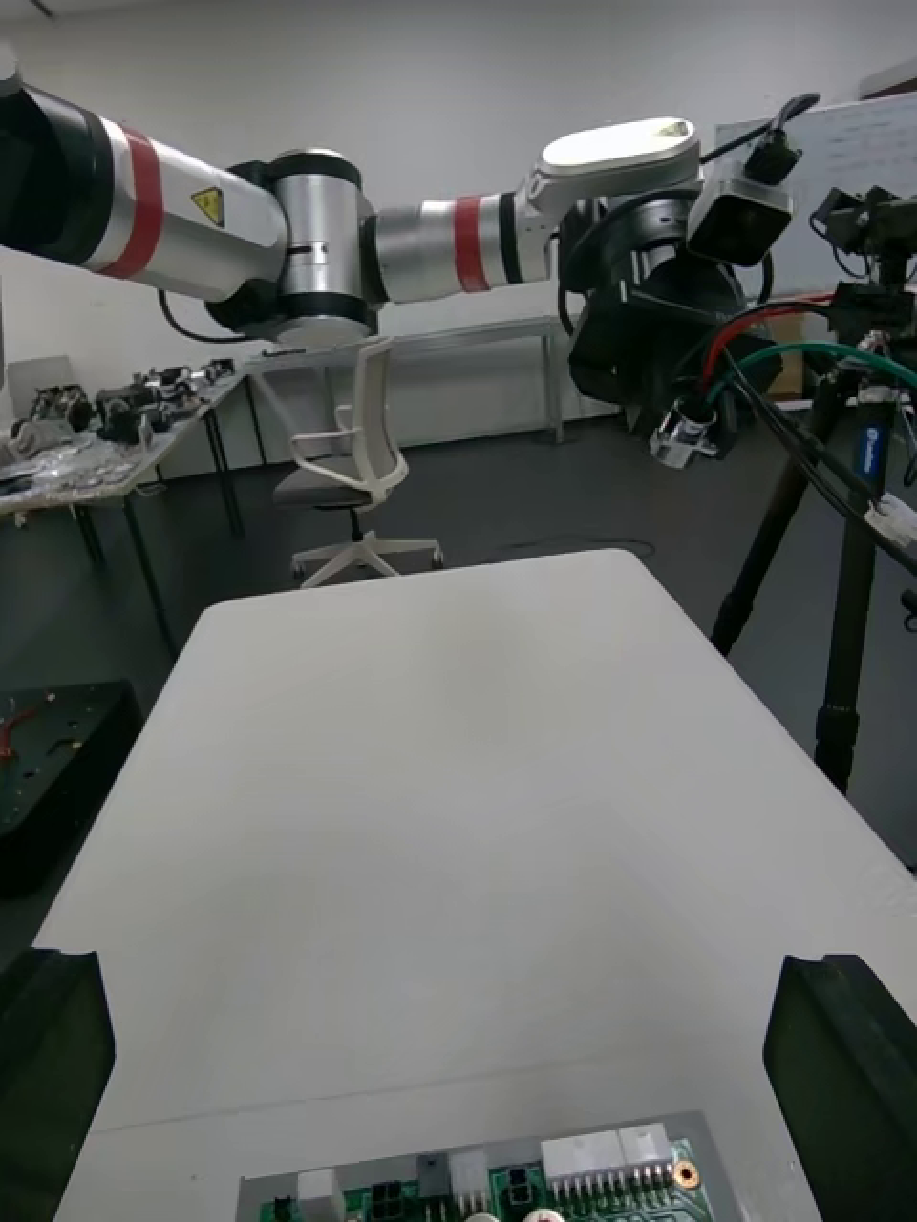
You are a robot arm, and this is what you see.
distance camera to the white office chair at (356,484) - 276.7 cm
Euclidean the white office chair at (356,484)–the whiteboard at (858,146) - 321.6 cm
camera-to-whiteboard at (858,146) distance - 375.0 cm
